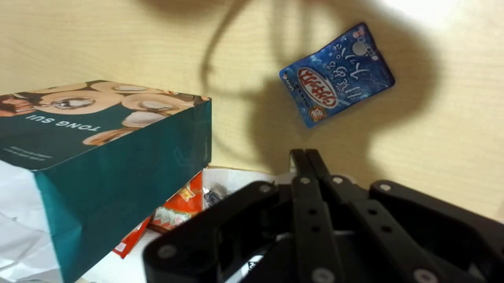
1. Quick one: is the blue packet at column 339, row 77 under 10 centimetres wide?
Yes.
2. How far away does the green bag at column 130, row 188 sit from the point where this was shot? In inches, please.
About 11.2 inches.
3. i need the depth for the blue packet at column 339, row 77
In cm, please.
About 36.2 centimetres.
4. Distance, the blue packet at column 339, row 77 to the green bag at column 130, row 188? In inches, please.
It comes to 10.8 inches.
